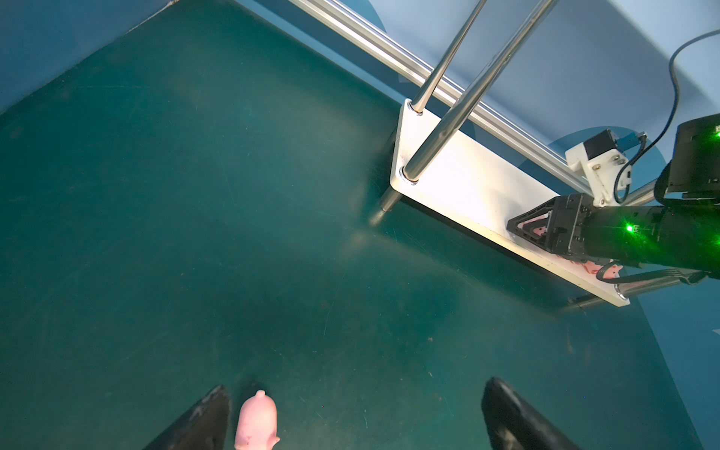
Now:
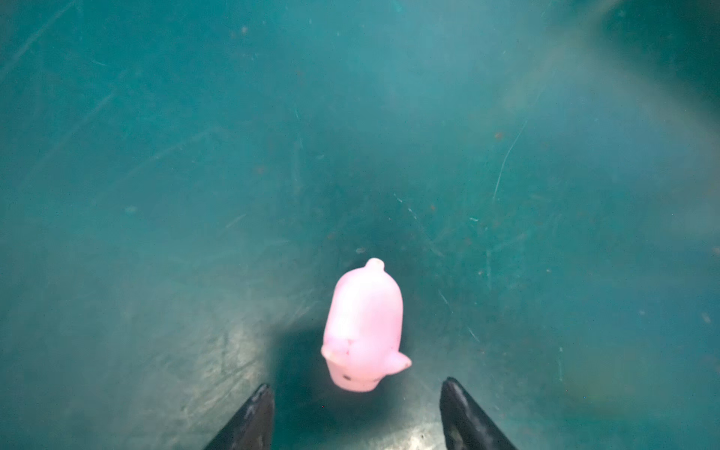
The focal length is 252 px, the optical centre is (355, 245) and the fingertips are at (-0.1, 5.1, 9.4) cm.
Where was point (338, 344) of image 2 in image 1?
[242, 440]
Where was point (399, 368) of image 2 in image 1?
[274, 444]
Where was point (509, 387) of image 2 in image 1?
[341, 439]
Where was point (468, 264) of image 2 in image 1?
[313, 376]
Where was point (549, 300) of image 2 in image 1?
[356, 385]
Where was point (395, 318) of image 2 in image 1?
[272, 421]
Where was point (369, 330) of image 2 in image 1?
[258, 429]
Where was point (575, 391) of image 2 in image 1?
[375, 431]
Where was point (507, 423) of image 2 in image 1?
out of view
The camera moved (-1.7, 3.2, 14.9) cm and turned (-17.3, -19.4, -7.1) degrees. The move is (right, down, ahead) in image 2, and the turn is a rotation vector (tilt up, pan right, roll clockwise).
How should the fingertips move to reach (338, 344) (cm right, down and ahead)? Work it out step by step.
Match in image 1: (242, 440)
Lens distortion: small, but non-square pixels can throw off triangulation
Estimated depth ~ 9.2 cm
Right of the camera ~ -0.6 cm
Down from the camera ~ 3.3 cm
Offset = (right, down, depth) - fingertips = (-0.6, 3.3, 9.2) - (-0.1, 5.1, 9.4) = (-0.5, -1.8, -0.2) cm
Would closing now pinch that exact spot? maybe
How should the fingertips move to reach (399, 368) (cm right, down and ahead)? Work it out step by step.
Match in image 1: (274, 444)
Lens distortion: small, but non-square pixels can throw off triangulation
Estimated depth ~ 9.6 cm
Right of the camera ~ 1.7 cm
Down from the camera ~ 4.3 cm
Offset = (right, down, depth) - fingertips = (1.7, 4.3, 9.6) - (-0.1, 5.1, 9.4) = (1.8, -0.8, 0.2) cm
Would closing now pinch that exact spot? yes
